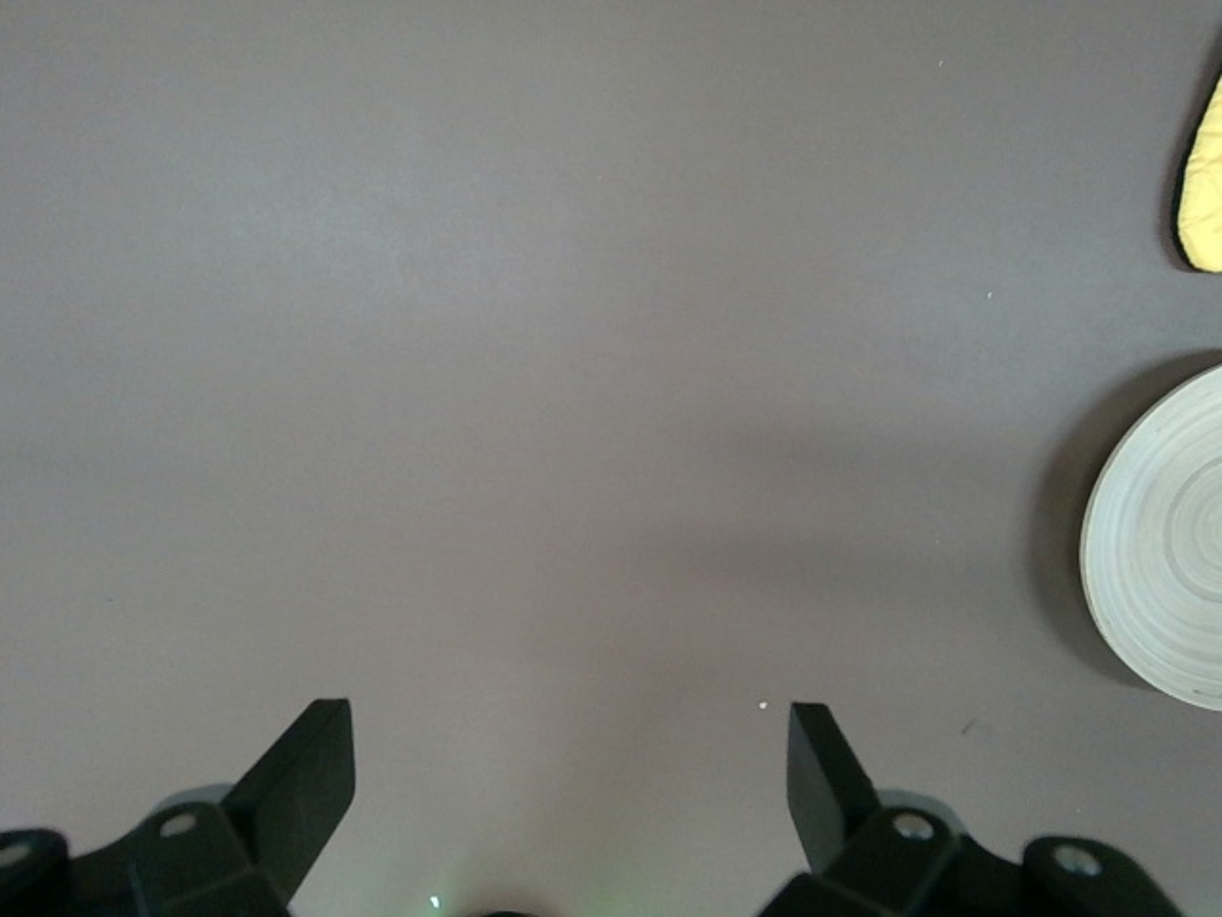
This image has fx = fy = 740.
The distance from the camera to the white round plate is sixty-one centimetres.
